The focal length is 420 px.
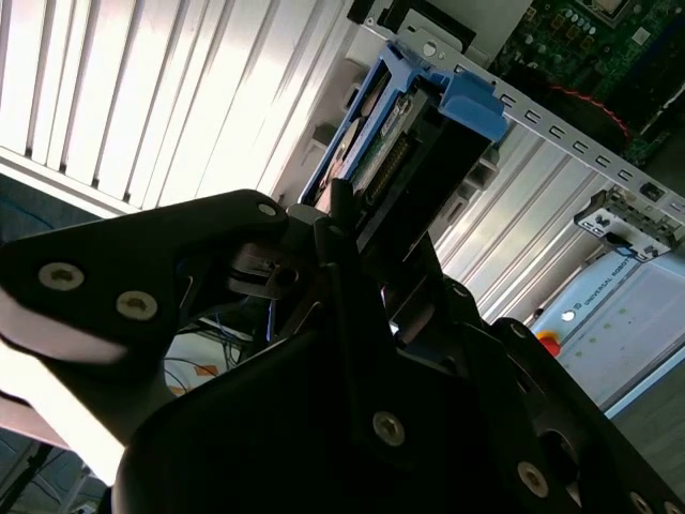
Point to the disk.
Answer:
(402, 150)

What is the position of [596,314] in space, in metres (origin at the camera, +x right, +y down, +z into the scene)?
(0.333, 0.078, 0.547)

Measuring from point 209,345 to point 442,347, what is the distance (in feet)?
5.190

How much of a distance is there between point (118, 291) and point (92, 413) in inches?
0.76

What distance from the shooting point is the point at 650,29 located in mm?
396

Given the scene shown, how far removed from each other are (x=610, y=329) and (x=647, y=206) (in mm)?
260

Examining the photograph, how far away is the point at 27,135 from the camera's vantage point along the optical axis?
1.614 feet

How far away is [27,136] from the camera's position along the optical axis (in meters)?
0.492

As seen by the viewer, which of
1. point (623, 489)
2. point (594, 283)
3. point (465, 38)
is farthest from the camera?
point (594, 283)

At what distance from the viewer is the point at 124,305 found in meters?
0.070

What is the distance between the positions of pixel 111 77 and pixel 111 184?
12.9 cm

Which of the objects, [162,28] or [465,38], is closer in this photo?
[465,38]

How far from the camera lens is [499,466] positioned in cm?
6.9

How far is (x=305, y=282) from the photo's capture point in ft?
0.374

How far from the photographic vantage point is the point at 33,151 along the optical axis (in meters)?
0.502

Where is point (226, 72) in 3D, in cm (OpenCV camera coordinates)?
(-12.2, -19.3, 44.7)

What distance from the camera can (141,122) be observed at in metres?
0.479

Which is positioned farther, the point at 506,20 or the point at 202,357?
the point at 202,357
